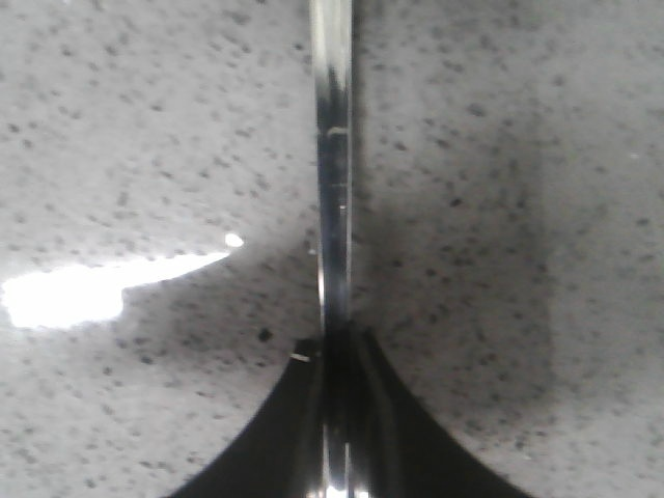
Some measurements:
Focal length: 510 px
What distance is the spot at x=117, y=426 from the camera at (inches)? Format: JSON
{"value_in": 5.0}
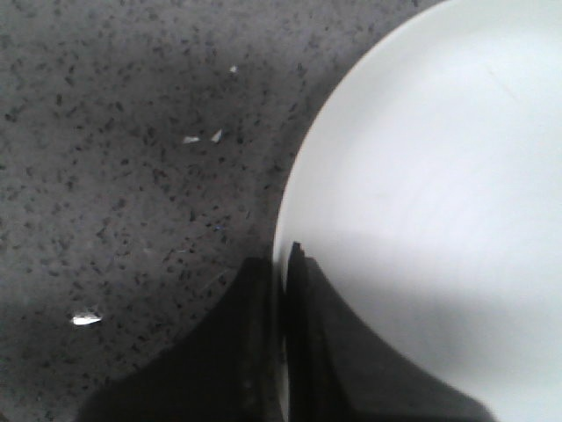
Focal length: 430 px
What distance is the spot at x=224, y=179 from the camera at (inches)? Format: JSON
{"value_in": 5.3}
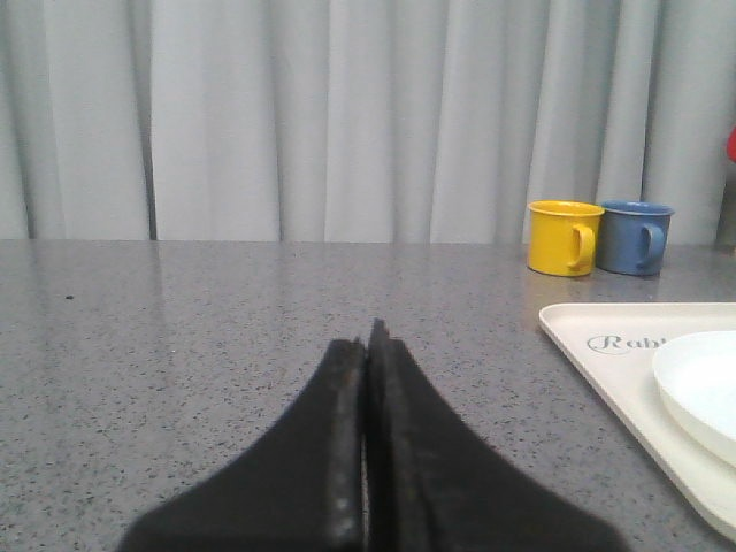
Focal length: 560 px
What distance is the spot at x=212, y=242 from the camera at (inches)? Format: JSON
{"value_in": 28.1}
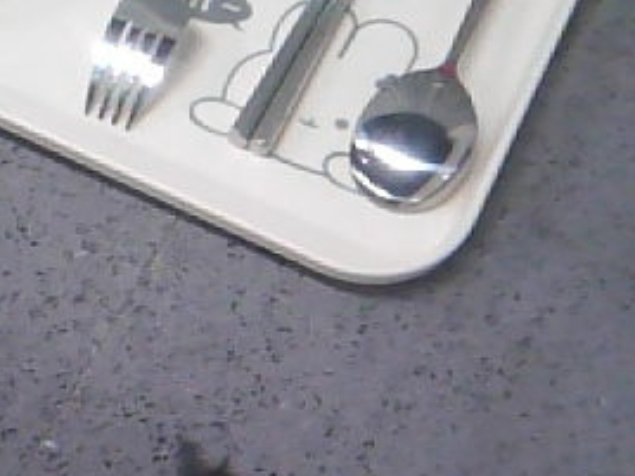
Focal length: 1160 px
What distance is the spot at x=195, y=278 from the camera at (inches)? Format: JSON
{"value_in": 13.6}
